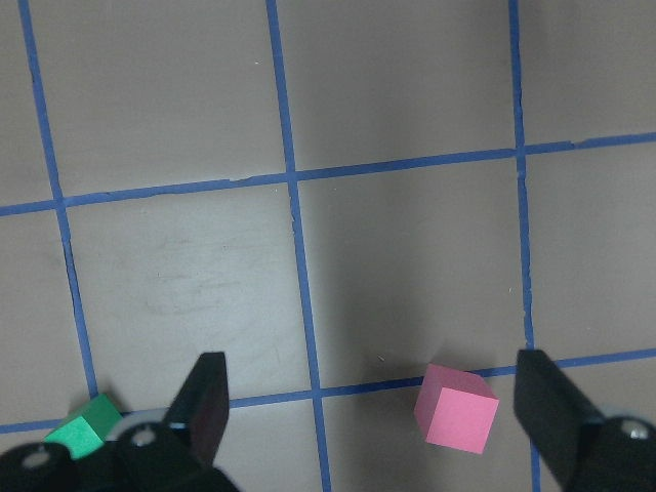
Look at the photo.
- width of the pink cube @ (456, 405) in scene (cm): 7.9
